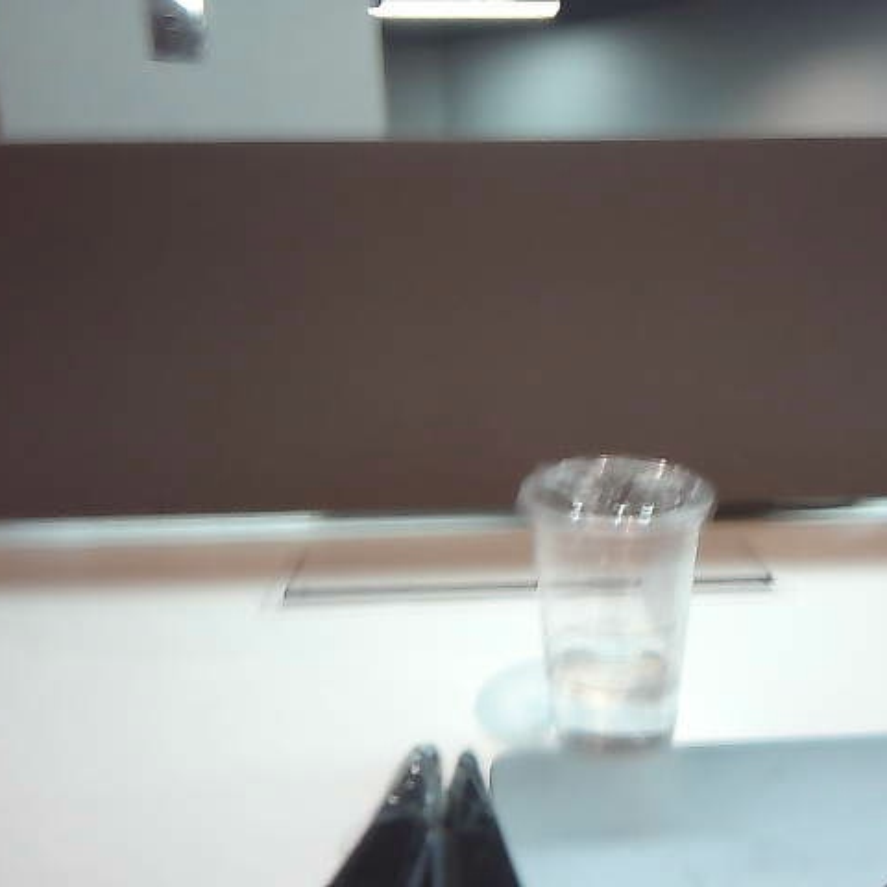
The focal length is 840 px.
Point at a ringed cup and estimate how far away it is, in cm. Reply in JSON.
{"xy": [614, 601], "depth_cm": 39.1}
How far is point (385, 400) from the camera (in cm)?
71.3
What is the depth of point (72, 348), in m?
0.687
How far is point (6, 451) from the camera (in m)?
0.712
